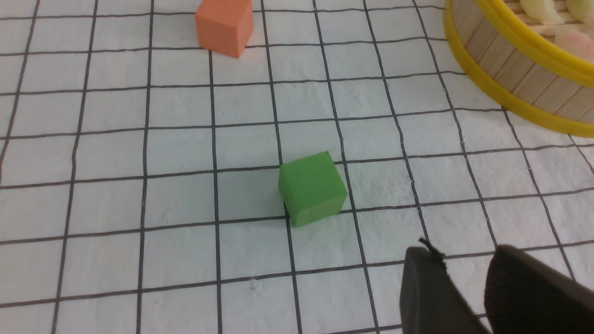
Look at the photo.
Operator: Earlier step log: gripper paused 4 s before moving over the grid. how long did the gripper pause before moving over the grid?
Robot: It paused for 4 s.
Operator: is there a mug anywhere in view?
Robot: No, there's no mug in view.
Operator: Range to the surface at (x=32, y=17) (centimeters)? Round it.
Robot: 36 centimeters
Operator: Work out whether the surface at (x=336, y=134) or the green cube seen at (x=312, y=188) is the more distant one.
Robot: the surface at (x=336, y=134)
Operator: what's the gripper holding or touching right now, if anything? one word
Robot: Nothing
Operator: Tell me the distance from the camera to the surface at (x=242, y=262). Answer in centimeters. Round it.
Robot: 28 centimeters
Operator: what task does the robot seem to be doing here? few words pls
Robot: Picking up blocks
